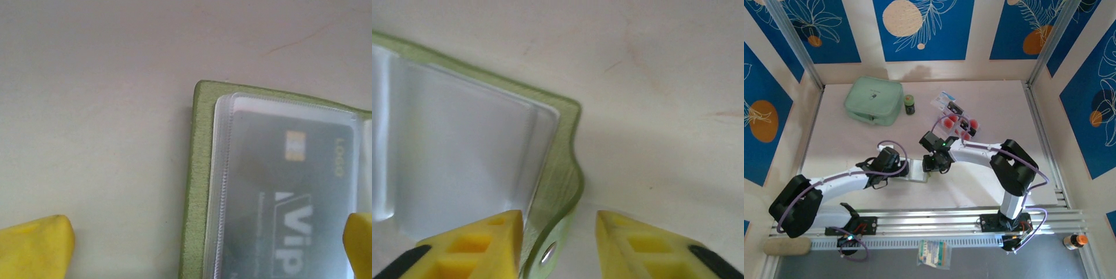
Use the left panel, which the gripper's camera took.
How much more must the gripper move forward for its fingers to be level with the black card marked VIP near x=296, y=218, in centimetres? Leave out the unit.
0.6

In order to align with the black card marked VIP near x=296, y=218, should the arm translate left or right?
right

